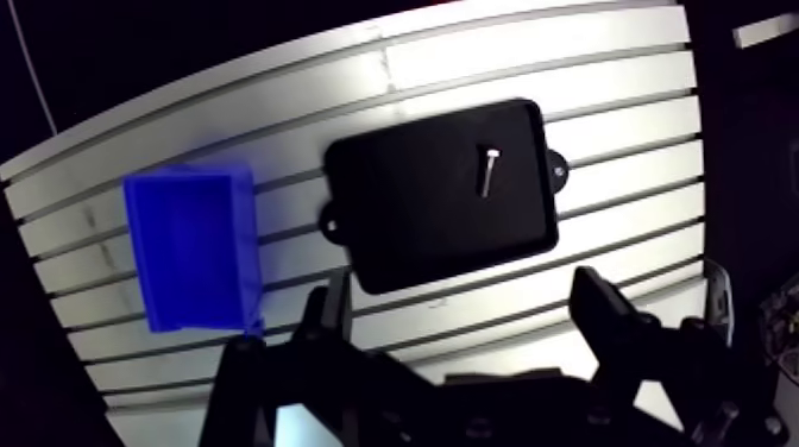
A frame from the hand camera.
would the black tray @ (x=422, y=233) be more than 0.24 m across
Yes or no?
No
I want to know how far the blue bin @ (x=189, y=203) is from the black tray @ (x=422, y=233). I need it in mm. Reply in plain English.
The actual distance between the blue bin @ (x=189, y=203) and the black tray @ (x=422, y=233) is close to 230 mm.
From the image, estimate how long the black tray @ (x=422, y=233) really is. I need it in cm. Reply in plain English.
The actual length of the black tray @ (x=422, y=233) is close to 24.0 cm.
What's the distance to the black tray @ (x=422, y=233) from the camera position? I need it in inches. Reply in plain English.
The black tray @ (x=422, y=233) is at a depth of 17.0 in.
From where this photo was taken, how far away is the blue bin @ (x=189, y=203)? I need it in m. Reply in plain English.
In camera coordinates, the blue bin @ (x=189, y=203) has a depth of 0.422 m.
